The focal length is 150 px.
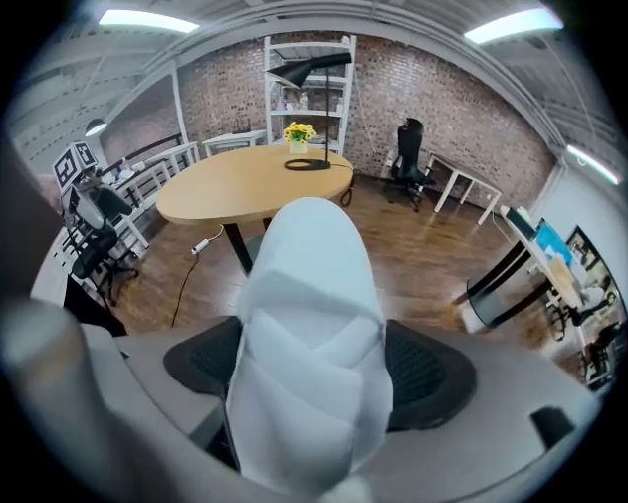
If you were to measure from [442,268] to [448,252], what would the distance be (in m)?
0.36

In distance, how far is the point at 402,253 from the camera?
142.4cm

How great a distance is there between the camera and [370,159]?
2.45 meters

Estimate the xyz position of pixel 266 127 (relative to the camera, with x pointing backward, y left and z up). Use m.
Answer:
(-2.222, 0.888, 2.284)

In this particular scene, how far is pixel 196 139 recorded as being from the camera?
234.3 centimetres

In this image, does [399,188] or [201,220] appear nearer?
[201,220]

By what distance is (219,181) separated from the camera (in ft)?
1.81

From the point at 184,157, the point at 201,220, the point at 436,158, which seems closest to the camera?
the point at 201,220

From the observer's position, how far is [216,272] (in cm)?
117.0

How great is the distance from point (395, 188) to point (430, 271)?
1.91 m

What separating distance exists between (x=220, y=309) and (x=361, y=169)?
3081 millimetres

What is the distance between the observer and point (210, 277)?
3.725 ft

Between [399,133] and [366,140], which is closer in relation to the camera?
[399,133]

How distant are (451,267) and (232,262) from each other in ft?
7.40

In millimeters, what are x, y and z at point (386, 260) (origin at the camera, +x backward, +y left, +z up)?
(-1354, -694, -89)

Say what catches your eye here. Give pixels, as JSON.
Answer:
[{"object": "slippers", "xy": [311, 326]}]

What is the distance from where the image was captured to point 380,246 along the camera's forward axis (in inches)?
58.03

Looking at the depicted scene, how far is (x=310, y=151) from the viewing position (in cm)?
88.6
